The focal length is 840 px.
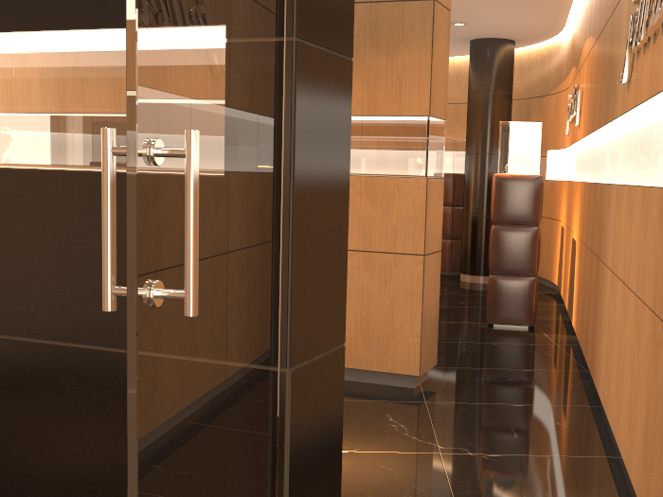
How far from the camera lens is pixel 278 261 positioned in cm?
223

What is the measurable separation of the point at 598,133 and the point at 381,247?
6.47ft

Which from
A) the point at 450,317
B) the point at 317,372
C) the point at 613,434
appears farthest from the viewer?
the point at 450,317

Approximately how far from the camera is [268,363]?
2175mm

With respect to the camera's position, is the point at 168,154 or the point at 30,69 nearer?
the point at 168,154

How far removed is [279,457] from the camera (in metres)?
2.30

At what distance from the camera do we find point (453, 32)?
1090cm

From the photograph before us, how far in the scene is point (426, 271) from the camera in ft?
18.5

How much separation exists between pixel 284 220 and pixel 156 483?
0.90 metres

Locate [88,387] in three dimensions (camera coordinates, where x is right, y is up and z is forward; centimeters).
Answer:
(-72, -42, 254)

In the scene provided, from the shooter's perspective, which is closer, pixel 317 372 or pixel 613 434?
pixel 317 372

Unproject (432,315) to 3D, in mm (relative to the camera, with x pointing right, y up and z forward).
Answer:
(708, -472, 5848)

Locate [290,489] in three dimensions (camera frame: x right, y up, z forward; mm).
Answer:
(-114, -670, 2323)

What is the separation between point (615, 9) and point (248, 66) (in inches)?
168

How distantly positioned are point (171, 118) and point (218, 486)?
0.81m

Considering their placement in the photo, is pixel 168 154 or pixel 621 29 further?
pixel 621 29

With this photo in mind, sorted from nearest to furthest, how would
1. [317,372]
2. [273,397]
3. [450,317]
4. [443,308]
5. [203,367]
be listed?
[203,367] → [273,397] → [317,372] → [450,317] → [443,308]

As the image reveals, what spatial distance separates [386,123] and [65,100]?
3369mm

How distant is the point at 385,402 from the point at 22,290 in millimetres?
3176

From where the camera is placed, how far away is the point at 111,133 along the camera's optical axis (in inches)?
57.5

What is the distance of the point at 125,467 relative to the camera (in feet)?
8.23

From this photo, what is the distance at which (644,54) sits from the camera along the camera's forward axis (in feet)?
13.3

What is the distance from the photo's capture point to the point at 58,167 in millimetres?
2527
